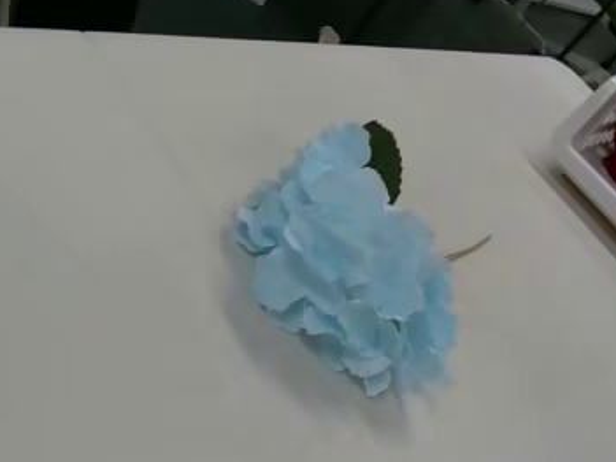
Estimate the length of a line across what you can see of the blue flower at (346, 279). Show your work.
Physical size ≈ 10.3 cm
Edge pixels: (279, 323), (427, 228)
Size in the image = √((427 − 279)² + (323 − 228)²) = 176 px
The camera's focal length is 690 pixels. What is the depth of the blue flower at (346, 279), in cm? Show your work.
Distance = focal length × physical size / size in the image = 690 × 10.3 / 176 = 40.4 cm
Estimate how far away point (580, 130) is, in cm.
76.4
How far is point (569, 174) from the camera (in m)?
0.770
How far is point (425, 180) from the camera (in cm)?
61.8
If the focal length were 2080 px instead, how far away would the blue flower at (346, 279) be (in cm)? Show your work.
Distance = focal length × physical size / size in the image = 2080 × 10.3 / 176 = 121.7 cm
